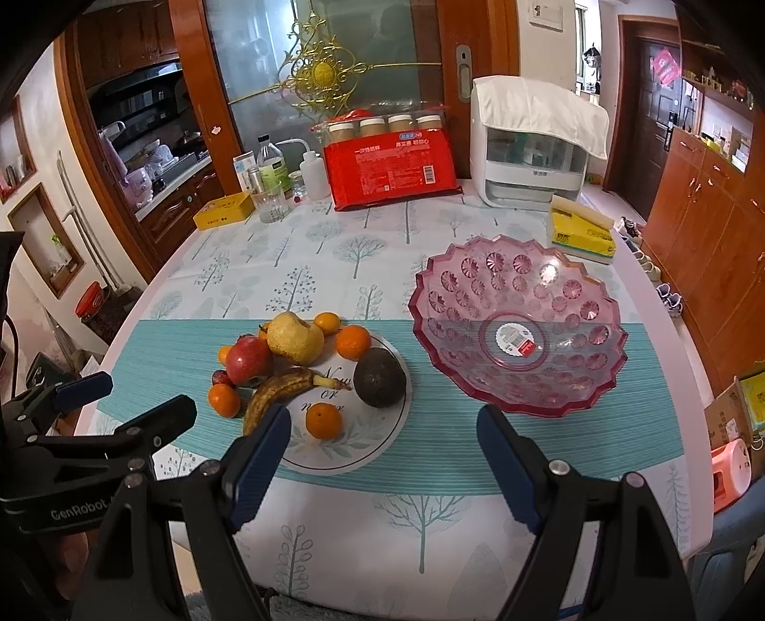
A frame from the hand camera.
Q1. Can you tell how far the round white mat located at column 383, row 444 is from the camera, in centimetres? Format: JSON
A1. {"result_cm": 29.6}

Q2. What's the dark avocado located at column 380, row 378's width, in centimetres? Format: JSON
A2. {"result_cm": 5.4}

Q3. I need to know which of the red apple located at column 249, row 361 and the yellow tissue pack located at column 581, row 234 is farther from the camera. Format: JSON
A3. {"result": "yellow tissue pack"}

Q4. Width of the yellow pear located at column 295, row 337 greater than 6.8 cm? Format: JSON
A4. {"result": false}

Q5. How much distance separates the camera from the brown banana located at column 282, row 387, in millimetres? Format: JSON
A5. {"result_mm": 324}

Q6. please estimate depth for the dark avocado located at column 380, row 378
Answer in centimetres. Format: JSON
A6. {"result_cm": 29.5}

